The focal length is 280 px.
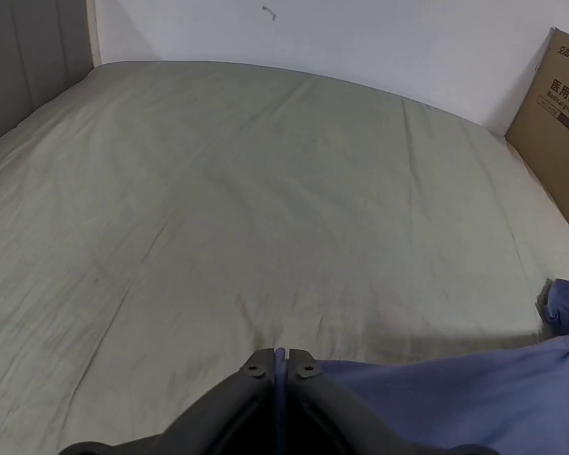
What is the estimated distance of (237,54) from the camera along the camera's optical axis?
738 millimetres

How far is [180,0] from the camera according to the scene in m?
0.605

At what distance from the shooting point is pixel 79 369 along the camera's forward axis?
17.3 centimetres

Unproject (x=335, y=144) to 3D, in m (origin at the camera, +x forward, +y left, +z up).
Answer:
(0.459, -0.089, 0.143)

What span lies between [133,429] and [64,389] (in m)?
0.073

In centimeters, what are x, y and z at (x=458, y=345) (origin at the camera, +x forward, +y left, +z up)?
(24.0, -18.6, -12.5)

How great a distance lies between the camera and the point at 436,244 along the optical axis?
13.17 inches

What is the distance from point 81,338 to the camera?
0.626 feet

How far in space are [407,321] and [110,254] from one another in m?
0.317

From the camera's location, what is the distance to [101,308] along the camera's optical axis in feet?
0.704

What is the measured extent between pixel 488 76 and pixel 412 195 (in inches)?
28.40

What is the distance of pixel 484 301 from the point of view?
0.282 meters

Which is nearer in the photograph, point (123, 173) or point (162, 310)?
point (162, 310)

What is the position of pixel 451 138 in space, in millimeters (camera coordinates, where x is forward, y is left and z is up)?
(606, -429, 230)

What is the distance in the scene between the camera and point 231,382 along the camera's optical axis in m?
0.082

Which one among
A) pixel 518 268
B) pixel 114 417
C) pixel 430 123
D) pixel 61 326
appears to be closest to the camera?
pixel 114 417

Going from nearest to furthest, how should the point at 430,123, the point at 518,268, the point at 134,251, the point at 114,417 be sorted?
the point at 114,417, the point at 134,251, the point at 518,268, the point at 430,123

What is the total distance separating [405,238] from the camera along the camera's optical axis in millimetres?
332

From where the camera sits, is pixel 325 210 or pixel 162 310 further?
pixel 325 210

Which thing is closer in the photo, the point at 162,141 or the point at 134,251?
the point at 134,251

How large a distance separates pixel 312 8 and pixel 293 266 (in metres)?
0.748

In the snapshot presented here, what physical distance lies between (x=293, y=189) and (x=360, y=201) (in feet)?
0.303

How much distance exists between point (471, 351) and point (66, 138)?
0.692m
